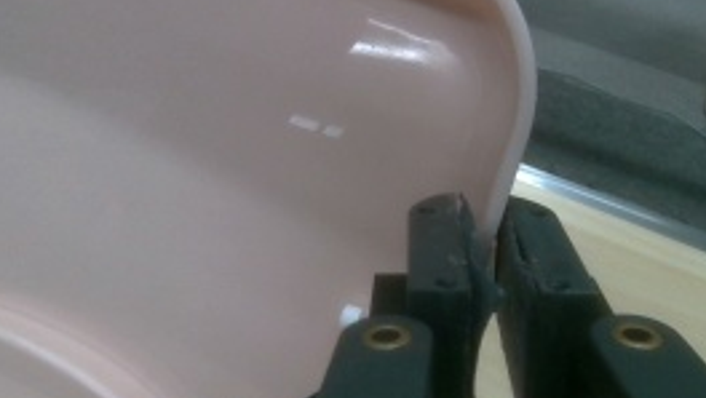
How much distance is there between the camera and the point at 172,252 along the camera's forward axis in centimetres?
18.1

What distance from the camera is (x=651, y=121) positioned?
1.425 meters

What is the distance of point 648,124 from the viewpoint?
1.415 metres

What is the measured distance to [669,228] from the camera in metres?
1.199

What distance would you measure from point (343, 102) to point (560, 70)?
5.090 ft

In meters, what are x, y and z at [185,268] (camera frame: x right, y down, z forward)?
(-0.049, 0.021, 0.179)

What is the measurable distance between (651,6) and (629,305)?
5.848ft

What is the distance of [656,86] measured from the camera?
4.976 feet

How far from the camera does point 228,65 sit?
0.540 ft

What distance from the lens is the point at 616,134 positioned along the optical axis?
1.389 m

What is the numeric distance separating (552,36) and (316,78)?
1.678m

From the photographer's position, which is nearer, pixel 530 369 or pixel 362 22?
pixel 530 369

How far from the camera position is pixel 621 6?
5.808ft

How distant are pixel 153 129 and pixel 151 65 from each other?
0.019 metres

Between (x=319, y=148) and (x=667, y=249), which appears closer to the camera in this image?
(x=319, y=148)

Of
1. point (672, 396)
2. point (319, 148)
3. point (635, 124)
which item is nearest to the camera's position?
point (672, 396)

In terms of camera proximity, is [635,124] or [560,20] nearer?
[635,124]

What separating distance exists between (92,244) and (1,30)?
0.072m

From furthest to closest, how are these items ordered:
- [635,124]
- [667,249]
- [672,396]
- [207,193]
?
1. [635,124]
2. [667,249]
3. [207,193]
4. [672,396]

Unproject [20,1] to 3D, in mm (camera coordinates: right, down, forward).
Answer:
(-101, -60, 189)

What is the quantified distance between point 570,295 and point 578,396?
0.044 feet

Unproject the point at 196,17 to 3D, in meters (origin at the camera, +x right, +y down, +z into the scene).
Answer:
(-0.042, -0.050, 0.164)

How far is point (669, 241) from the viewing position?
1.260ft
